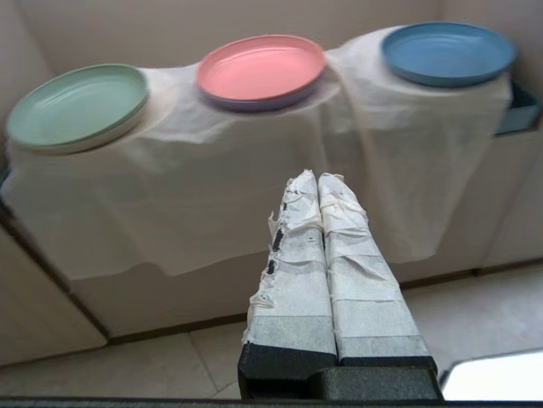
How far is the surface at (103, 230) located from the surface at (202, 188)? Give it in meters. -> 0.163 meters.
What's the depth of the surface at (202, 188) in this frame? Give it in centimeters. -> 52.2 centimeters.
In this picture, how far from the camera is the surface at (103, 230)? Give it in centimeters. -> 54.6 centimeters.
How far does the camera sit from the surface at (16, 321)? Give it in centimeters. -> 69.0 centimeters.
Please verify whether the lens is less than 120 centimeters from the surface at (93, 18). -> Yes.
